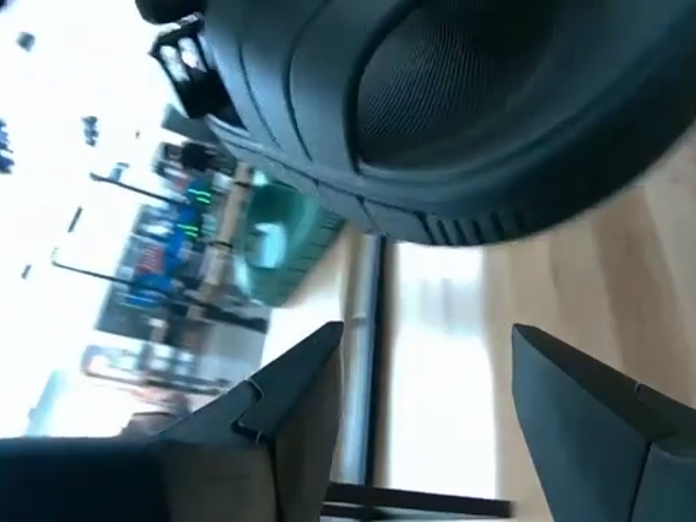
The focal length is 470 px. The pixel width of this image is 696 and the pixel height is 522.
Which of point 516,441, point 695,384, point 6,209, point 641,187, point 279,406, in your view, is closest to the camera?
point 279,406

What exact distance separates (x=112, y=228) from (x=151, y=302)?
0.623 meters

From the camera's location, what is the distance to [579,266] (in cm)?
34.2

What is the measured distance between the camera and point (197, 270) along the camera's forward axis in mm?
3868

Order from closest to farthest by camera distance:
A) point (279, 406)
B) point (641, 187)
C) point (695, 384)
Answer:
1. point (279, 406)
2. point (695, 384)
3. point (641, 187)

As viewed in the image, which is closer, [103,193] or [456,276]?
[456,276]

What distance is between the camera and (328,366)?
0.086 metres

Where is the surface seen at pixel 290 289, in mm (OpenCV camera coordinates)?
(-57, 29, 487)

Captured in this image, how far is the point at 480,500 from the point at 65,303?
12.737 ft

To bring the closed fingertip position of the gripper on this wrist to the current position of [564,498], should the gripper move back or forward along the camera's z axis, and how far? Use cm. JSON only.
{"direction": "back", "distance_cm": 3.3}

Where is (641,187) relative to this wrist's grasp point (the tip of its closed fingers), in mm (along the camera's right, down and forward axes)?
(184, -71, 201)

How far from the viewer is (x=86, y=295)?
3641 millimetres

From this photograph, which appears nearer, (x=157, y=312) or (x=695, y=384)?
(x=695, y=384)

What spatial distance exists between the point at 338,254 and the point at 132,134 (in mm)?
3846

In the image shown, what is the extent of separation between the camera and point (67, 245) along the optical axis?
3.598m

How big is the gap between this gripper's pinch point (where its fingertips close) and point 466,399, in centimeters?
34.5

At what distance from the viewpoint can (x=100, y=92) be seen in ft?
12.036

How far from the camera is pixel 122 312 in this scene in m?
3.707

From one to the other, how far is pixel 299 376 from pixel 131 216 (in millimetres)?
4017

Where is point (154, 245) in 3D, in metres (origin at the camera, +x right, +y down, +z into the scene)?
(-1.481, -0.117, 3.781)

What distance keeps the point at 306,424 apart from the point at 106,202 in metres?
4.055

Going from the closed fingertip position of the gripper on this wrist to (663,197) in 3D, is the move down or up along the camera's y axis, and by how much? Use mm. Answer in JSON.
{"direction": "up", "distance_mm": 62}

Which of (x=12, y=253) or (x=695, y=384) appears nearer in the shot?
(x=695, y=384)

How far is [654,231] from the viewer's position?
0.289m

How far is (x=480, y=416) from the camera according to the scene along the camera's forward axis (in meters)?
0.400

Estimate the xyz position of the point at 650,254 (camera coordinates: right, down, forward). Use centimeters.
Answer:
(19.8, -0.4, 28.8)

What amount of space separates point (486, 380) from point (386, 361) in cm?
20.4
